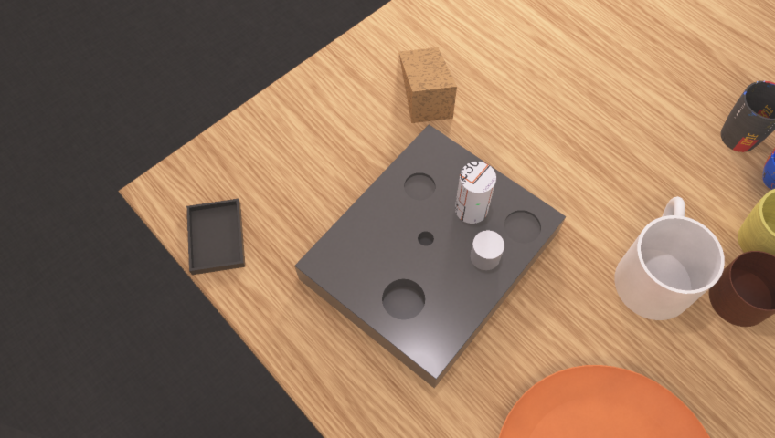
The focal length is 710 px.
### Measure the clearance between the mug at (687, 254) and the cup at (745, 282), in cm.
Approx. 1.6 centimetres.

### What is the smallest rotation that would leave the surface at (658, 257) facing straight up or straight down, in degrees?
Approx. 0 deg.

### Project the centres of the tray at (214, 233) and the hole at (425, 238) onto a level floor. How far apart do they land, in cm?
Approx. 22.2 centimetres.

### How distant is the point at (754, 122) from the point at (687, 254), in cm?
Approx. 16.2 centimetres.

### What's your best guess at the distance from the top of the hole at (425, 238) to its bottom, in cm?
Approx. 1.5 centimetres.

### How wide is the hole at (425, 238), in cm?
Approx. 1.6 centimetres.

